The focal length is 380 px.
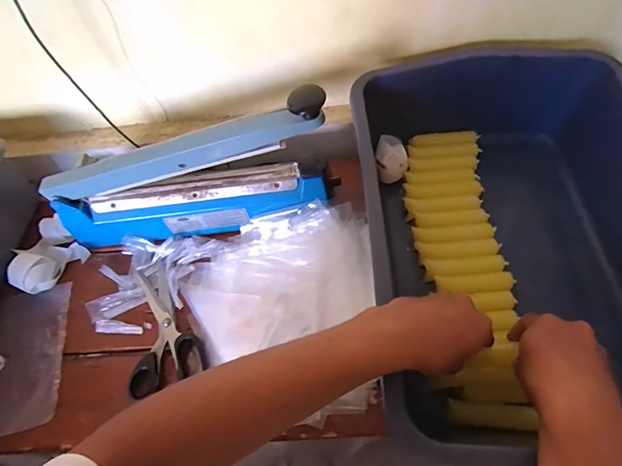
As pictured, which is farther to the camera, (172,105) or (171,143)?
(172,105)

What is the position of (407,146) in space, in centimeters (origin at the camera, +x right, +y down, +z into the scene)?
(15.7, -14.0, 61.3)

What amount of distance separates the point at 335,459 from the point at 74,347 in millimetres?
426

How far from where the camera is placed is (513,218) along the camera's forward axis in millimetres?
550

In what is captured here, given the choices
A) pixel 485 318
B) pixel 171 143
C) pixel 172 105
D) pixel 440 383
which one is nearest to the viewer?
pixel 485 318

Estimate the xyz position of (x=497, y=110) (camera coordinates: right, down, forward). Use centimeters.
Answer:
(29.4, -19.2, 59.2)

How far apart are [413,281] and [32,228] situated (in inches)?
24.17

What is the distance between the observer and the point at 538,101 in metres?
0.567

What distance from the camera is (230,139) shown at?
1.561 feet

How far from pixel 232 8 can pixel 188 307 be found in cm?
42.0

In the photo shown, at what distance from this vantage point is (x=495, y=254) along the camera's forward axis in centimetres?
51.7

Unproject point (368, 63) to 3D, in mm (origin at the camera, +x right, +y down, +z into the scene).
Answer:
(91, -265, 598)

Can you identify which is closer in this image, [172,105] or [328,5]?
[328,5]

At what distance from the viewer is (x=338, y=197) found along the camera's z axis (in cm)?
60.1

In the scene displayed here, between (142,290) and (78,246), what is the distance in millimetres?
137

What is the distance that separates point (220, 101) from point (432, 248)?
42.7 centimetres

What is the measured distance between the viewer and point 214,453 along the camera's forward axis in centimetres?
29.5

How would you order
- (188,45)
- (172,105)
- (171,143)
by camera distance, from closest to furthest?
(171,143), (188,45), (172,105)

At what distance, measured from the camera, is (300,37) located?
1.801ft

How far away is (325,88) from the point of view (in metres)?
0.633

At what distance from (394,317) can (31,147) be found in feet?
2.312

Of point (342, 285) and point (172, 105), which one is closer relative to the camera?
point (342, 285)

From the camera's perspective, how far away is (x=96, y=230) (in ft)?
1.952
